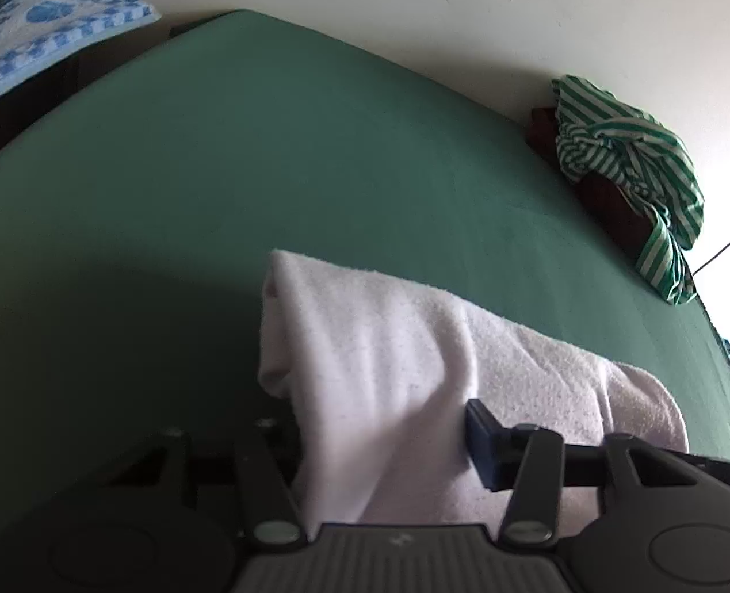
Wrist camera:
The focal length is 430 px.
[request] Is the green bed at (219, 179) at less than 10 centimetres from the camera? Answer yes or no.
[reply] No
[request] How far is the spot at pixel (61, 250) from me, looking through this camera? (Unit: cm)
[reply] 17.4
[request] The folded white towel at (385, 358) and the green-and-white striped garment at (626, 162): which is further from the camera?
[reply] green-and-white striped garment
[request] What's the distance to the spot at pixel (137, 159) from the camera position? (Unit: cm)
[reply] 23.4
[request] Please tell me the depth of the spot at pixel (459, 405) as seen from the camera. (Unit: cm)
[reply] 14.1
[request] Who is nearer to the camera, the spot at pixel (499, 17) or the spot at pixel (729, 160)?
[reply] spot at pixel (499, 17)
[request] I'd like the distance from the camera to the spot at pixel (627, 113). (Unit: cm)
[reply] 43.0
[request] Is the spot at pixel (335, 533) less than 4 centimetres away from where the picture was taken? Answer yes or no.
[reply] No
